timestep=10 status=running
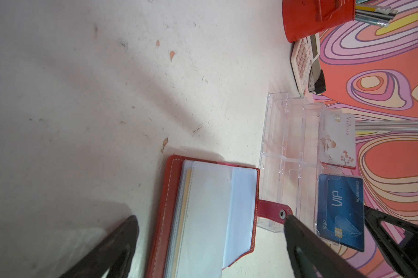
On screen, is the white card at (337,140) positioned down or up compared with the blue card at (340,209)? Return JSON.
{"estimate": "up"}
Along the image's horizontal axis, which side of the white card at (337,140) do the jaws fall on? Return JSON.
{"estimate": "left"}
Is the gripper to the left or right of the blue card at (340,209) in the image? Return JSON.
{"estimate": "left"}
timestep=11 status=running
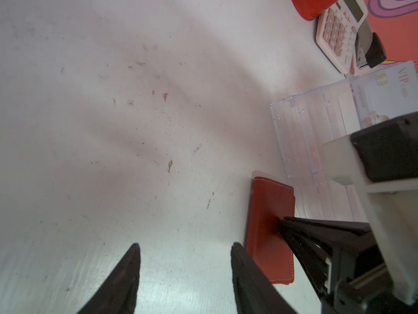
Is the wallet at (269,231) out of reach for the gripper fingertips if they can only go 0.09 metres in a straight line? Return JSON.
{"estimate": true}
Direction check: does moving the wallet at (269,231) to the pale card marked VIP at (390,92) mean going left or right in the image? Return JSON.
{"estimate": "right"}
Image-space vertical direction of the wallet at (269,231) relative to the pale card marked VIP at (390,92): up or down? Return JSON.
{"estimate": "down"}
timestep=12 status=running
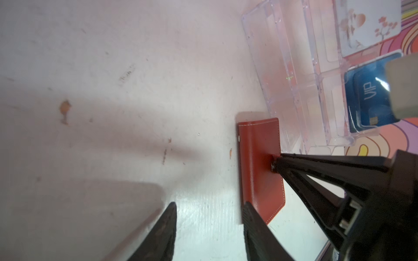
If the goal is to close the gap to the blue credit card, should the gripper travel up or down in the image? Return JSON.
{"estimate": "up"}
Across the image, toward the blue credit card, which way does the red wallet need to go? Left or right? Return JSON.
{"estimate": "right"}
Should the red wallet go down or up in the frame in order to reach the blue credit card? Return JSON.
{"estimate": "up"}
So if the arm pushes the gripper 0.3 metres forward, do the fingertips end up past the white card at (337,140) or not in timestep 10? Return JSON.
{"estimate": true}
